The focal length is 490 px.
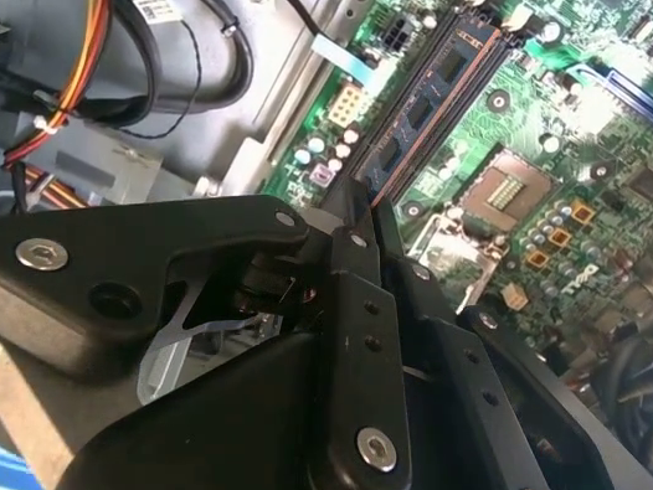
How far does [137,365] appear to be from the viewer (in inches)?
2.82

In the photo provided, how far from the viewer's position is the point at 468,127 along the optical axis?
25.3 cm

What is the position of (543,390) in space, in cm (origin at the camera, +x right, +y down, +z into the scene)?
(4.4, 2.9, 9.8)

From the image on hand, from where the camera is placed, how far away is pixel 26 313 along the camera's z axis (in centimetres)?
6.4

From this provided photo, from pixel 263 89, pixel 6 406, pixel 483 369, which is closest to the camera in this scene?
pixel 6 406

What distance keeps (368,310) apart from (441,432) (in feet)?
0.085

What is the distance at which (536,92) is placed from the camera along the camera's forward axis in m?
0.242

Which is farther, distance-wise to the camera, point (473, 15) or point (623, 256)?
point (623, 256)

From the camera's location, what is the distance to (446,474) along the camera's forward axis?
71mm

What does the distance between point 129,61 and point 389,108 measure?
13.4 centimetres

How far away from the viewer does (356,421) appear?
6.6 cm

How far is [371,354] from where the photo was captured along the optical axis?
80mm

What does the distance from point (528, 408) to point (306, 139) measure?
189 millimetres

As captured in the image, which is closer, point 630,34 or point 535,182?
point 630,34

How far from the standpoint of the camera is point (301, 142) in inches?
10.16

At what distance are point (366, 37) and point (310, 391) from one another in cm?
19.4

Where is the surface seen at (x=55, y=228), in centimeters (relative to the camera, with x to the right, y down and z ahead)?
(-4.2, -0.3, 7.6)
